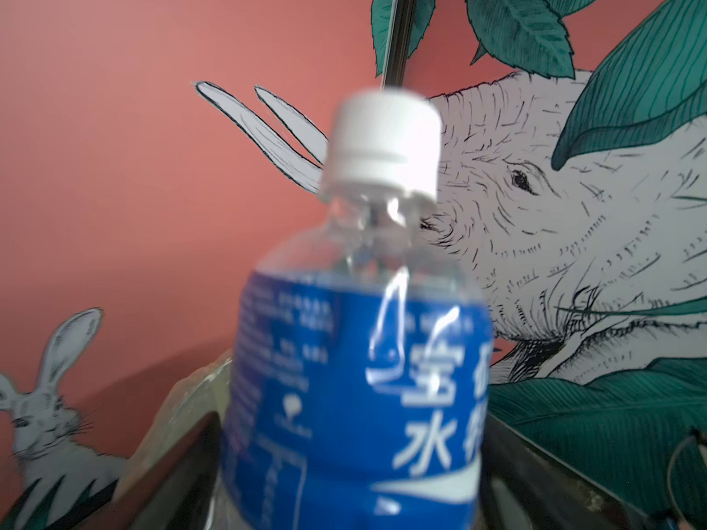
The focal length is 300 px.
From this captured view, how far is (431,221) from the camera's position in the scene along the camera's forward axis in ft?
2.33

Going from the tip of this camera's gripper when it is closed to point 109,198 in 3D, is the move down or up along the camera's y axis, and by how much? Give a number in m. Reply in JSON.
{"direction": "up", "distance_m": 0.125}

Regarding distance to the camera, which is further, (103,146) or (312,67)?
(312,67)

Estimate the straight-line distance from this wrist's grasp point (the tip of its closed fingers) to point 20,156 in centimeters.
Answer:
41.2

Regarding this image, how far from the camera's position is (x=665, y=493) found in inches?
22.38

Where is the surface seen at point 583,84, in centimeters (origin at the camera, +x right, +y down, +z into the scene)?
(37.2, -27.4, 48.6)

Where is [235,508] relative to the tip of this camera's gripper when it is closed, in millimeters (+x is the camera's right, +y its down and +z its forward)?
(-20, -1, -34)

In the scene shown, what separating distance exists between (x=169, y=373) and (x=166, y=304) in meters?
0.12

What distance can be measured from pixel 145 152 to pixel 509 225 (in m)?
0.63

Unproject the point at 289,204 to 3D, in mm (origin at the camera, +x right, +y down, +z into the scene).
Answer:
(-129, -115, 590)

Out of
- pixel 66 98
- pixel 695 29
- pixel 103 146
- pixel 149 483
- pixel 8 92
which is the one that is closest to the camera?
pixel 149 483

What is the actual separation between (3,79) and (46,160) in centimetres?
7.2

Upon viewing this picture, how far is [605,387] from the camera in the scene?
0.58m

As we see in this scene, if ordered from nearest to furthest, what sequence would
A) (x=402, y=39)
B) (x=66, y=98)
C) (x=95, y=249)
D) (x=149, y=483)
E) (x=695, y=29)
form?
1. (x=149, y=483)
2. (x=66, y=98)
3. (x=95, y=249)
4. (x=695, y=29)
5. (x=402, y=39)

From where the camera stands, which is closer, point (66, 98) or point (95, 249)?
point (66, 98)

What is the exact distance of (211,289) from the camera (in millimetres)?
514

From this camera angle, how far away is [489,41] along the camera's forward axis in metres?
0.55

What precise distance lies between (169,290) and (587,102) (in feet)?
2.38

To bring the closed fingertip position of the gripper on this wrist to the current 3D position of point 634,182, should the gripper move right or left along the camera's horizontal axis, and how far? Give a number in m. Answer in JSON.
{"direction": "right", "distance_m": 0.448}

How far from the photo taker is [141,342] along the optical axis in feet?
1.46

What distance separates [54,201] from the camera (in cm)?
31.7

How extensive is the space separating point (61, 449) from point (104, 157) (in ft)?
1.25

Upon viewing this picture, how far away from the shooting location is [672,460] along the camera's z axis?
54.9cm

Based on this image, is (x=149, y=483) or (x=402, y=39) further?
(x=402, y=39)

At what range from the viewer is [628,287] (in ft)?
1.72

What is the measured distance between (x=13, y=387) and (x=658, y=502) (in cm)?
102.4

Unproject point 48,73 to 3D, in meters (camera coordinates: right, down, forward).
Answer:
(-0.308, -0.181, 0.283)
